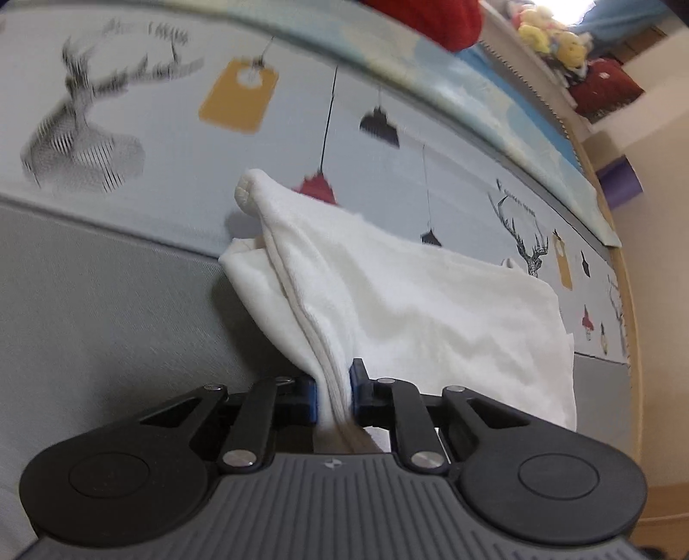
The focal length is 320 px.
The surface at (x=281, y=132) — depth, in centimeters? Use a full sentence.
In camera coordinates, the surface at (x=281, y=132) has a depth of 28.1 cm.

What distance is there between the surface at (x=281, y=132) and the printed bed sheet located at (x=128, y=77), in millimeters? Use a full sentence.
The Euclidean distance from the surface at (x=281, y=132) to the printed bed sheet located at (x=128, y=77) measures 176 mm.

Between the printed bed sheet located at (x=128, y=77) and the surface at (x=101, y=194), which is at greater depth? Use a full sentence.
Between the printed bed sheet located at (x=128, y=77) and the surface at (x=101, y=194), the one lying at greater depth is the printed bed sheet located at (x=128, y=77).

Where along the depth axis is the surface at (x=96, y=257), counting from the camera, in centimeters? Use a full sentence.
The depth of the surface at (x=96, y=257) is 17.4 cm.

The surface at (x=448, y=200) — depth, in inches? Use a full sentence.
The distance between the lens and the surface at (x=448, y=200) is 14.7 in.

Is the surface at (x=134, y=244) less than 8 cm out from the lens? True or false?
False

